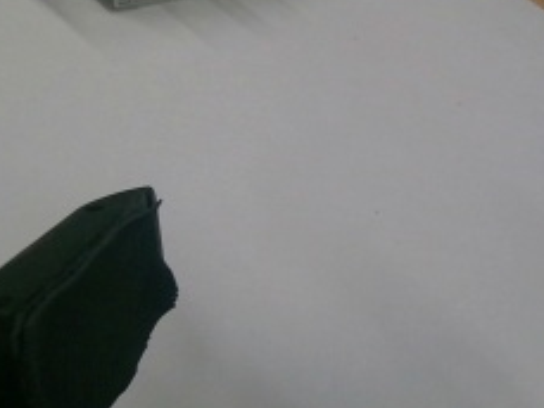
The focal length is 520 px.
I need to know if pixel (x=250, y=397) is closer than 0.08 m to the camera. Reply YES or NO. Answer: NO
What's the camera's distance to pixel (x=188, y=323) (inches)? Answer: approximately 6.4 in
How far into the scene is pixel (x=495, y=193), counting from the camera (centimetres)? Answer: approximately 23.0 cm
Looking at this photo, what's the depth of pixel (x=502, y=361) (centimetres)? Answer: approximately 17.4 cm
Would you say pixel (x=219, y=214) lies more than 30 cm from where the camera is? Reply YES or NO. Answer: NO
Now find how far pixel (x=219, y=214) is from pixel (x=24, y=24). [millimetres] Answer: approximately 124 mm
